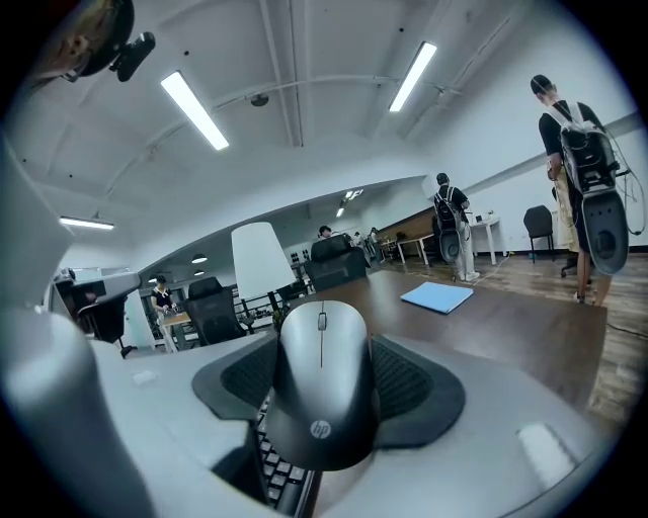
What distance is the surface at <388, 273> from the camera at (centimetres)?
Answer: Roughly 106.8 centimetres
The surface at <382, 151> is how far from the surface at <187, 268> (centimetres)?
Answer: Roughly 771.3 centimetres
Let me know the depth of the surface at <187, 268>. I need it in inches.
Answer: Roughly 196.5 inches
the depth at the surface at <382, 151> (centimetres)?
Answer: Roughly 306.2 centimetres
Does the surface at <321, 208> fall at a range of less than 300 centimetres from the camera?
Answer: No
